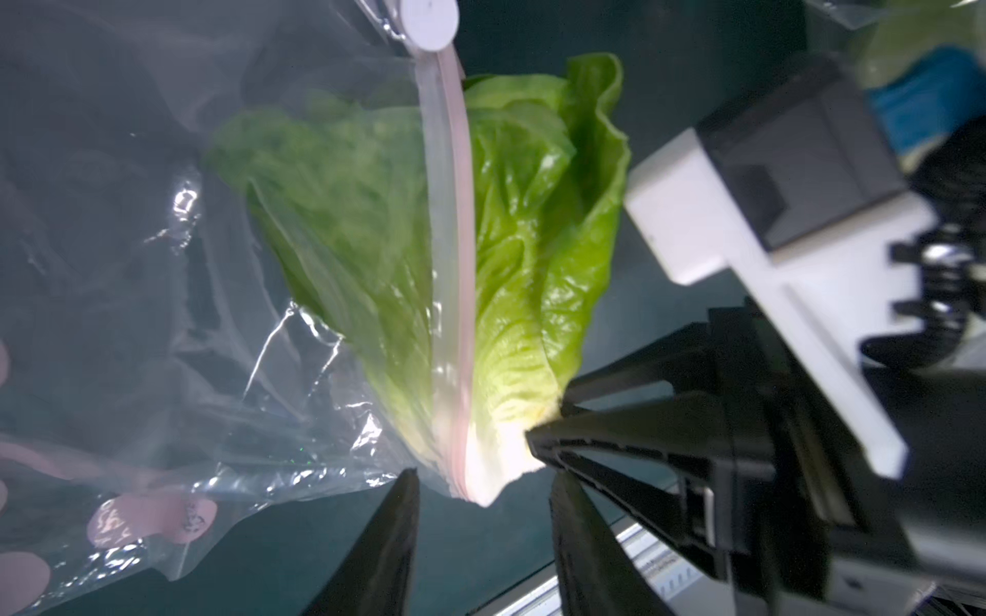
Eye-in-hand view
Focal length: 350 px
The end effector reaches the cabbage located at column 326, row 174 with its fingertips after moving 0.043 metres to the left, 0.074 metres up and 0.033 metres forward.
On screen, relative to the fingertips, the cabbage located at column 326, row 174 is higher.
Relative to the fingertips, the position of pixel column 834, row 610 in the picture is lower.
